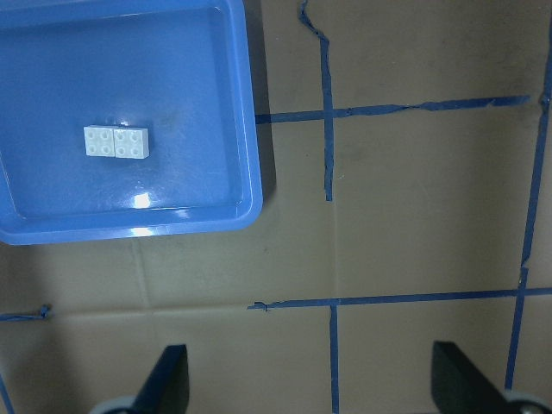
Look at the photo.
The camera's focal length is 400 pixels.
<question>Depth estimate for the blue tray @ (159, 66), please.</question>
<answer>Measured from the camera, the blue tray @ (159, 66) is 439 millimeters away.</answer>
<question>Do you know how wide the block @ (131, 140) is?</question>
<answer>Measured across, the block @ (131, 140) comes to 36 millimeters.</answer>
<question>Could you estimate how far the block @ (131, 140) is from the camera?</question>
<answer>The camera is separated from the block @ (131, 140) by 446 millimeters.</answer>
